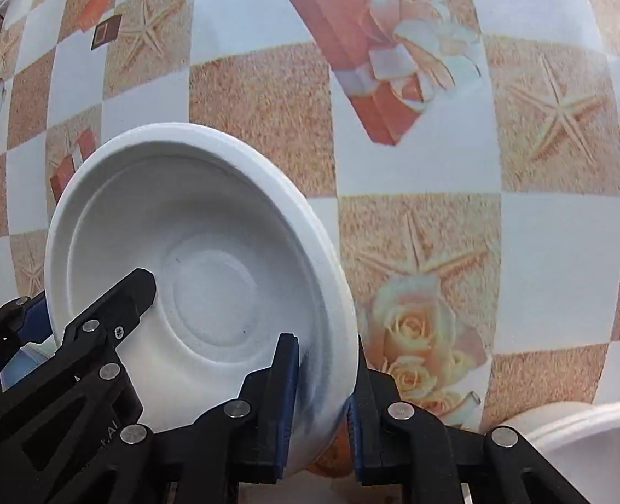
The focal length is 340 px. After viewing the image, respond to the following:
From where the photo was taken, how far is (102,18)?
0.135m

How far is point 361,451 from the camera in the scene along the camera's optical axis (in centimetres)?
6.4

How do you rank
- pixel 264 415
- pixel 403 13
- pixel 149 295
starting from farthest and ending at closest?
pixel 149 295 > pixel 403 13 > pixel 264 415

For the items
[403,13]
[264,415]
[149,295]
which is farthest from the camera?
[149,295]

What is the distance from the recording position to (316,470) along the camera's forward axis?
146 millimetres

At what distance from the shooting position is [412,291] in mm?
121

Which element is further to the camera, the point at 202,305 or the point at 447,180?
the point at 202,305

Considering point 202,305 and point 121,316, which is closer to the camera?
point 121,316

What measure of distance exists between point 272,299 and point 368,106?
8.0 centimetres

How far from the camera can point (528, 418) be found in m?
0.110

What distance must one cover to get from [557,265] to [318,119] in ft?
0.357

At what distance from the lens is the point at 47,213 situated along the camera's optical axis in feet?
0.540

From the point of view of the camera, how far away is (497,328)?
0.115 m

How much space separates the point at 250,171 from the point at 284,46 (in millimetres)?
69

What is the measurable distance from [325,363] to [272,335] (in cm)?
5.0

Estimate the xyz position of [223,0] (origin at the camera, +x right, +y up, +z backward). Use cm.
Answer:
(-4.0, 11.4, -11.9)

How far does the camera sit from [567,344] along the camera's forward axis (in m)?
0.108

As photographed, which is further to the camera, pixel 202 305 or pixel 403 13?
pixel 202 305

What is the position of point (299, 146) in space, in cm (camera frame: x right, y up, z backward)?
(-0.4, 3.9, -12.2)

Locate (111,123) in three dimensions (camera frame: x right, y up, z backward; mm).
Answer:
(-101, 66, -142)

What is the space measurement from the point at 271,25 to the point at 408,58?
0.057m

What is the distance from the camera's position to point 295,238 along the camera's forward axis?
0.082 meters

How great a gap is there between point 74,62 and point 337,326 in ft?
0.698
